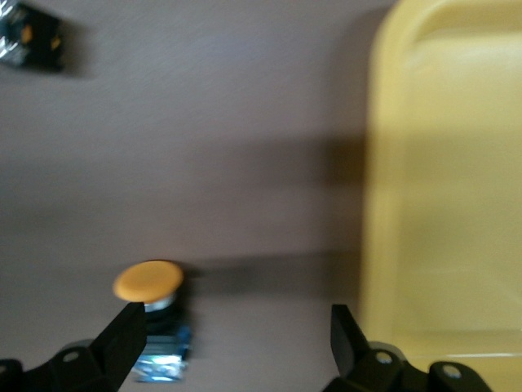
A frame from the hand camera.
is the yellow tray at pixel (x=443, y=265) more right than the gripper fingers -> yes
What distance along the pointing axis separates the jaws from the yellow tray at pixel (x=443, y=265)? I need it in metres. No need to be exact. -> 0.05
